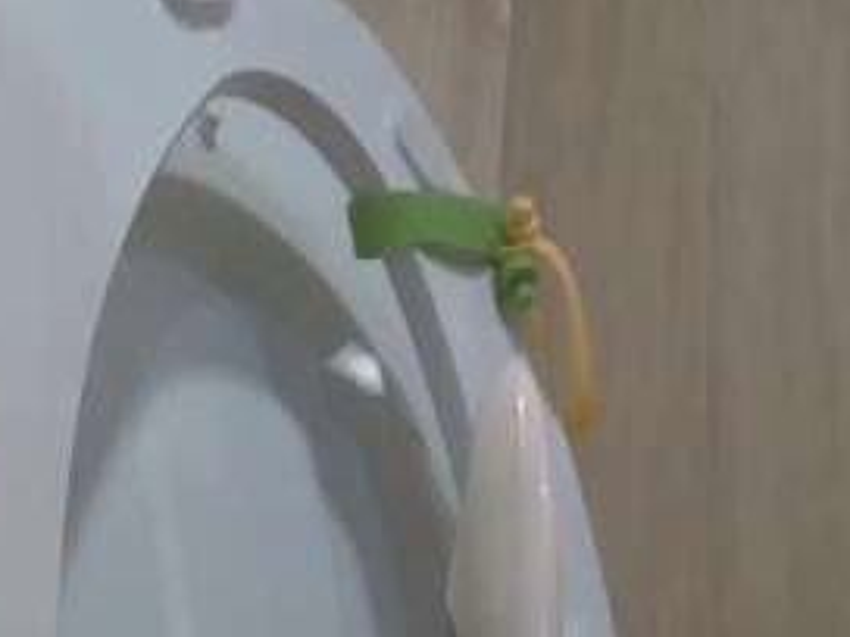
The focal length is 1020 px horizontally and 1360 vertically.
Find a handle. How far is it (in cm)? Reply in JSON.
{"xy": [510, 588], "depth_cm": 19.0}
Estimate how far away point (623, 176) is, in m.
1.01
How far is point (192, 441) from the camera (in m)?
0.46
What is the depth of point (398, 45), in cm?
103.2
